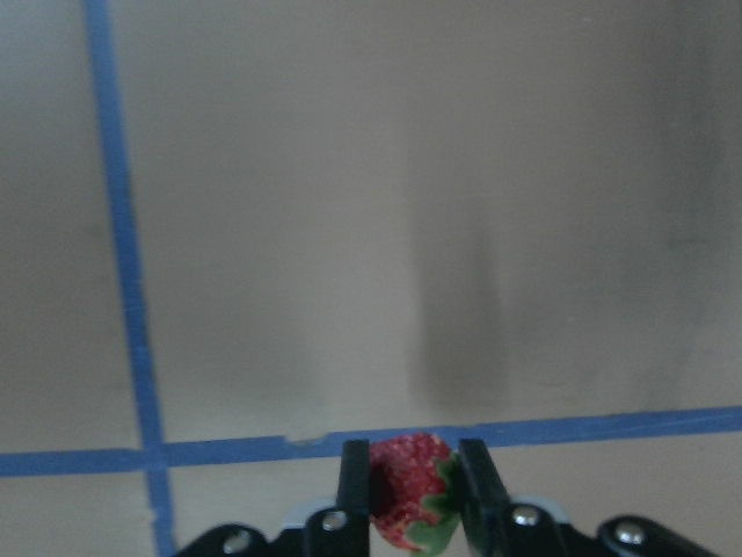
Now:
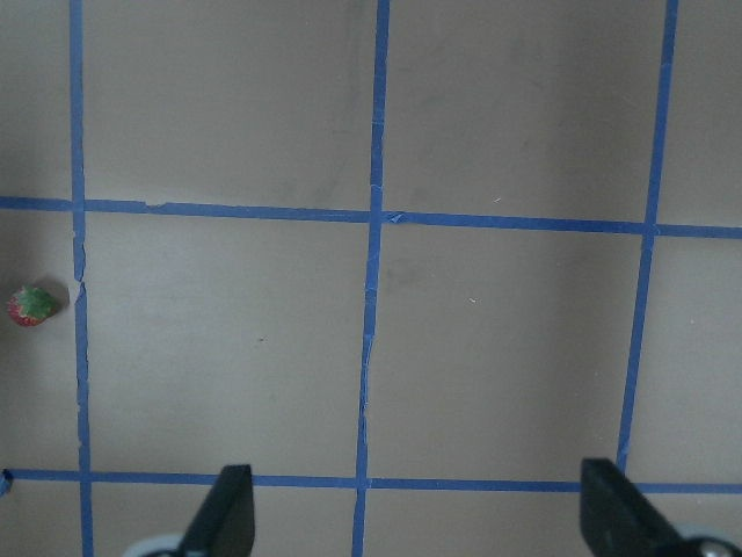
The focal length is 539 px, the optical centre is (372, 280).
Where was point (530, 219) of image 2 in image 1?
out of view
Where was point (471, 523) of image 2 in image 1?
out of view
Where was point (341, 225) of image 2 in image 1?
[700, 439]
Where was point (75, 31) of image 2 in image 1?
[115, 112]
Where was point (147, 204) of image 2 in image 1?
[286, 439]
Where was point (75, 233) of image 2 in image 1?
[149, 511]
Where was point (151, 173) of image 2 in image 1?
[288, 376]
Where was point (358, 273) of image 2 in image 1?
out of view
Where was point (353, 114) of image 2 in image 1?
[709, 200]
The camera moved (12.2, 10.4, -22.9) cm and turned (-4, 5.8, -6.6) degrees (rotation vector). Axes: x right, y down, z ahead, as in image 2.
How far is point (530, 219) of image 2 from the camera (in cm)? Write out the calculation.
Same point in image 1: out of view, so can't triangulate
Depth ~ 45.3 cm
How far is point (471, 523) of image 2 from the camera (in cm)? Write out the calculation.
Same point in image 1: out of view, so can't triangulate
Depth ~ 49.3 cm
